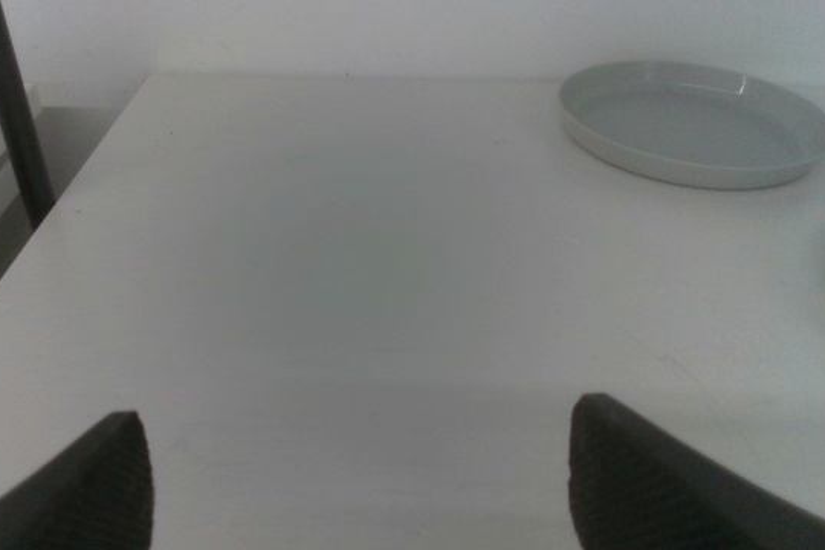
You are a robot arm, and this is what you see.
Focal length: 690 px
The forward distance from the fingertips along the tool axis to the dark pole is twelve inches.
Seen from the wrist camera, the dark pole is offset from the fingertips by eight inches to the left.
